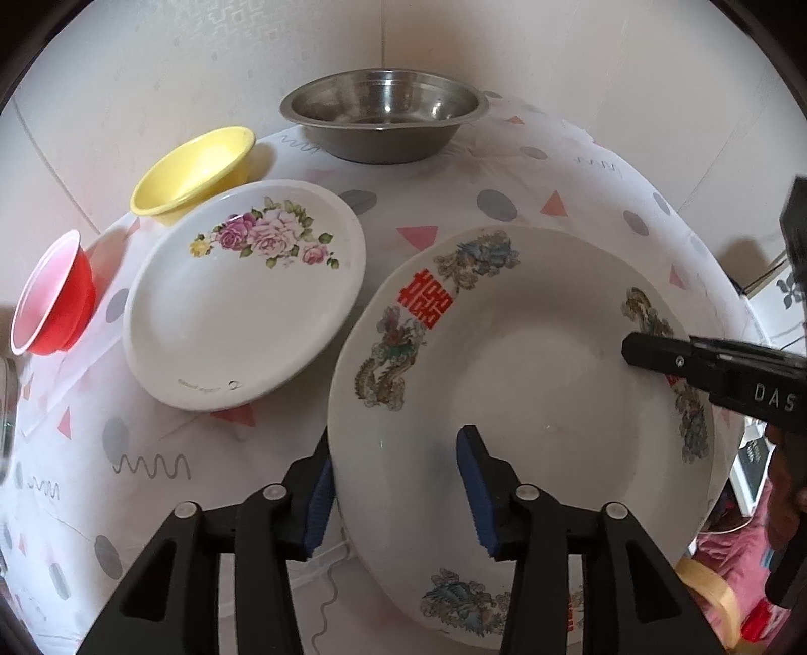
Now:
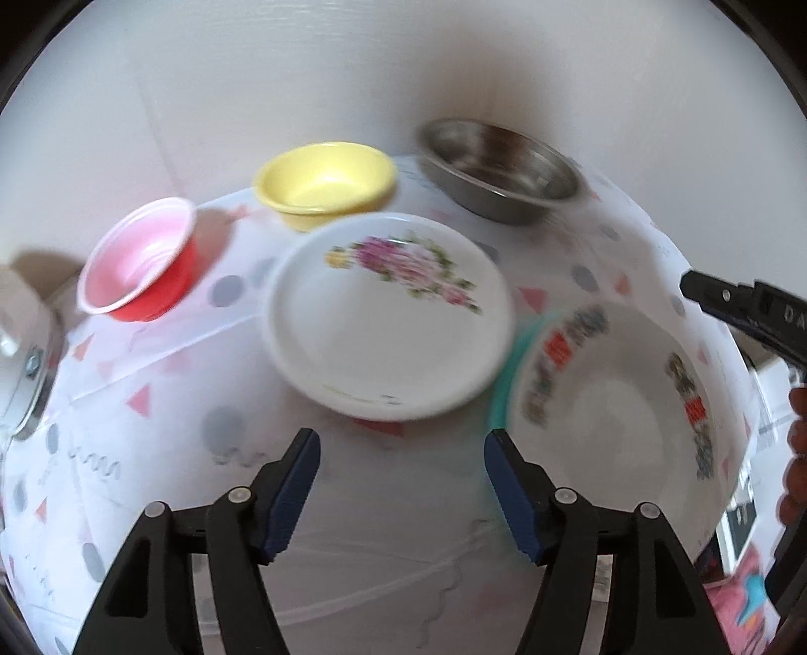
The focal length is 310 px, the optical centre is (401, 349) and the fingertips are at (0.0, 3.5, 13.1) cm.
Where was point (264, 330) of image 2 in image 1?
[124, 338]
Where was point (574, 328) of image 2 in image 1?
[454, 264]
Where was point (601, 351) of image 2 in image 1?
[511, 293]
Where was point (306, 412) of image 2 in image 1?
[169, 412]
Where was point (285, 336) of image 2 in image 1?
[146, 339]
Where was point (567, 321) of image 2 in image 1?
[440, 257]
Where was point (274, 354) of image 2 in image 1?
[129, 361]
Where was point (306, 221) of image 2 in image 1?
[173, 217]
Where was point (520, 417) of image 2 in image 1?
[351, 398]
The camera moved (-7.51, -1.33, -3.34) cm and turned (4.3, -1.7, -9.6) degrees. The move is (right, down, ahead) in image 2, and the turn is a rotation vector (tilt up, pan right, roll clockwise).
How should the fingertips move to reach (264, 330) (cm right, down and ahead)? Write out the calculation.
In image 1: (124, 338)
Lens distortion: too large to triangulate
Depth by eye ≈ 16.8 cm
Right of the camera ≈ -8.0 cm
Down from the camera ≈ -1.1 cm
From the fingertips = (right, down, depth) − fingertips = (-8.0, -1.1, 16.8) − (0.0, 3.5, 13.1) = (-8.0, -4.6, 3.7) cm
If I closed now, would that point be between the fingertips? no
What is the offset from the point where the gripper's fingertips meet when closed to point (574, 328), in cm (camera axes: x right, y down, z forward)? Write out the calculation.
In image 1: (454, 264)
Lens distortion: too large to triangulate
Depth by eye ≈ 17.3 cm
Right of the camera ≈ 10.9 cm
Down from the camera ≈ -1.3 cm
From the fingertips = (right, down, depth) − fingertips = (10.9, -1.3, 17.3) − (0.0, 3.5, 13.1) = (10.9, -4.8, 4.2) cm
If I closed now, would that point be between the fingertips? no
